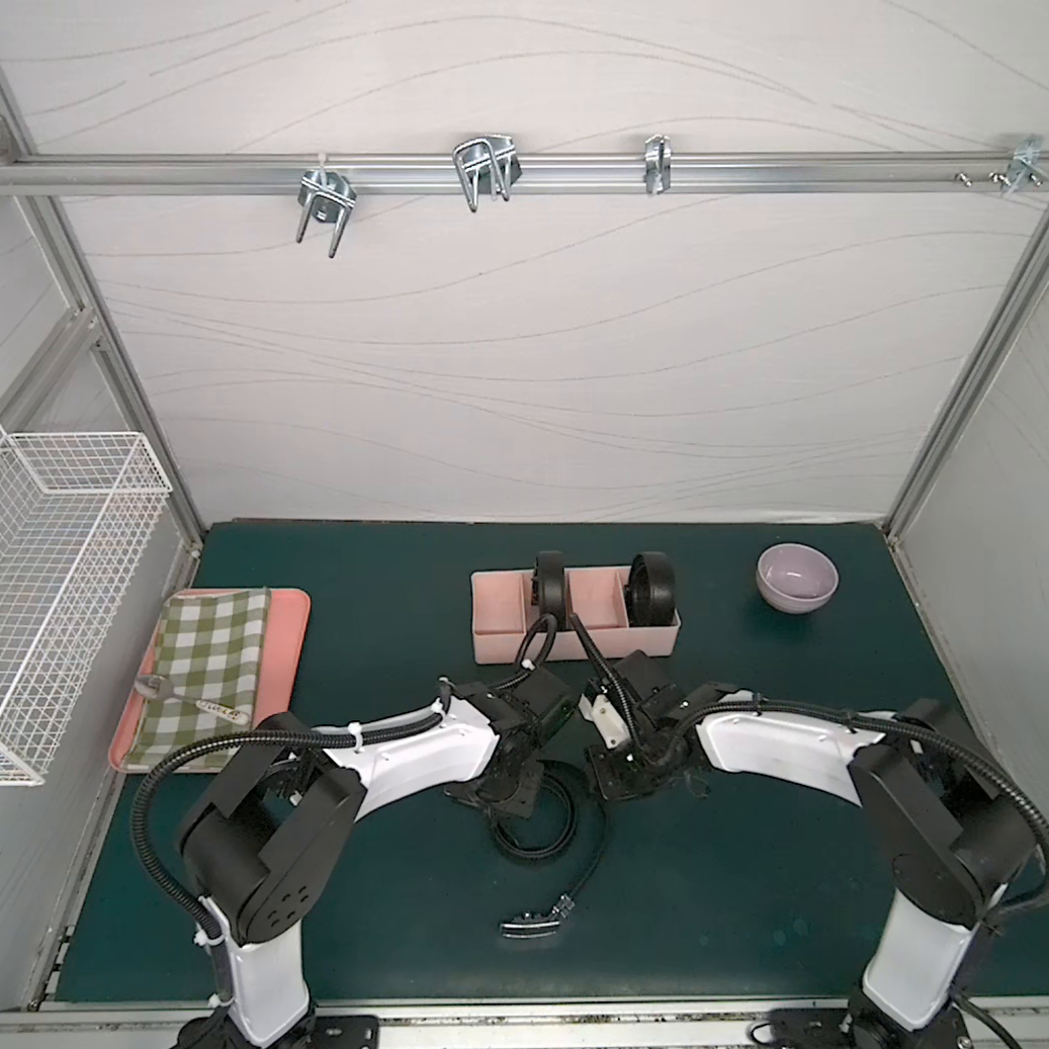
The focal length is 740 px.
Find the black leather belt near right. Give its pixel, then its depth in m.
(547, 589), 0.985 m
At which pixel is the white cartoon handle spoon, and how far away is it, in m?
(153, 686), 1.001 m
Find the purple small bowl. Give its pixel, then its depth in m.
(791, 578), 1.138 m
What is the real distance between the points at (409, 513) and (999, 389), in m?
0.893
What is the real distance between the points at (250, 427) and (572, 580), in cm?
53.3
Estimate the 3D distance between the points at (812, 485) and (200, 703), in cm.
99.1
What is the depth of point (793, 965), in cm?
81.5
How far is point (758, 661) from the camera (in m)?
1.093
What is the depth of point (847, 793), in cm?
54.9
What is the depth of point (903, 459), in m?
1.175
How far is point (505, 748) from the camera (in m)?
0.671
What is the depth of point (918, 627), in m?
1.122
